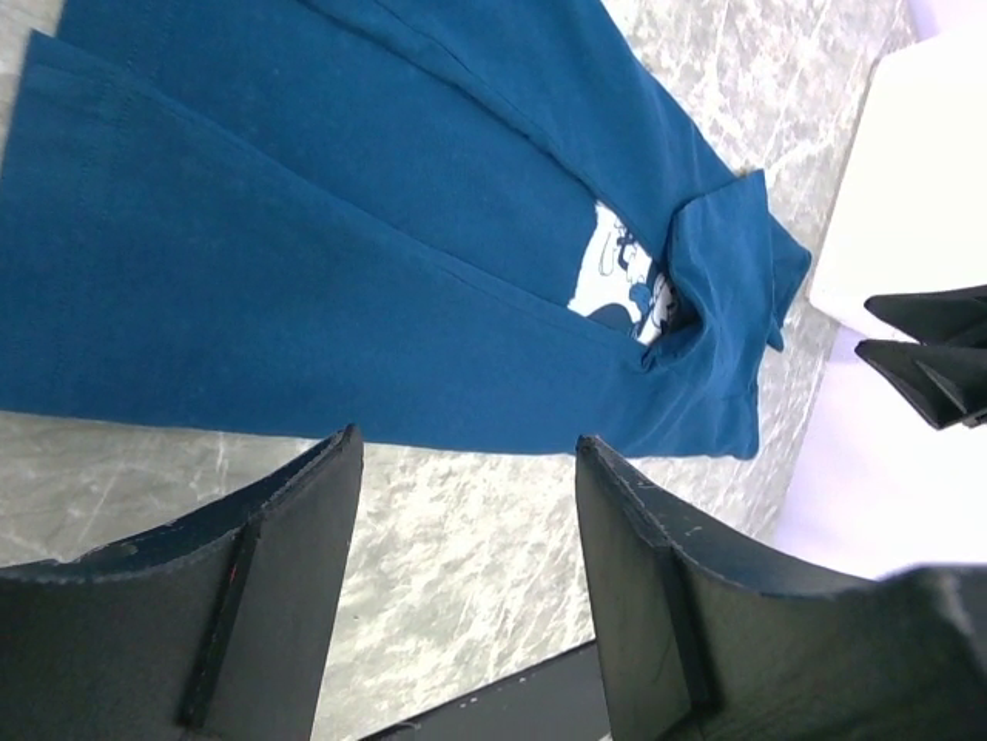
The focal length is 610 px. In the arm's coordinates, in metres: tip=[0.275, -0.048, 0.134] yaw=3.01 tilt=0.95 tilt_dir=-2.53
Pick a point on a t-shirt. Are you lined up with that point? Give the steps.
T-shirt: pixel (437, 224)
Going straight down, the gripper lands at: (252, 352)
Offset right in the picture ≈ 0.092 m
Offset up in the picture ≈ 0.044 m
Picture right, in the arm's axes = (cos(yaw), sin(yaw)) = (cos(3.01), sin(3.01)) = (-0.991, 0.131)
Picture up, in the arm's axes = (-sin(yaw), cos(yaw)) = (-0.131, -0.991)
Move = offset right * picture right + offset up * picture up = 0.092 * (-0.991, 0.131) + 0.044 * (-0.131, -0.991) = (-0.097, -0.032) m
Target = tip + move = (0.275, -0.048) + (-0.097, -0.032) = (0.178, -0.080) m
Distance to move = sqrt((-0.097)^2 + (-0.032)^2) = 0.102 m
Lined up (within 0.02 m)? 0.102 >= 0.02, so no
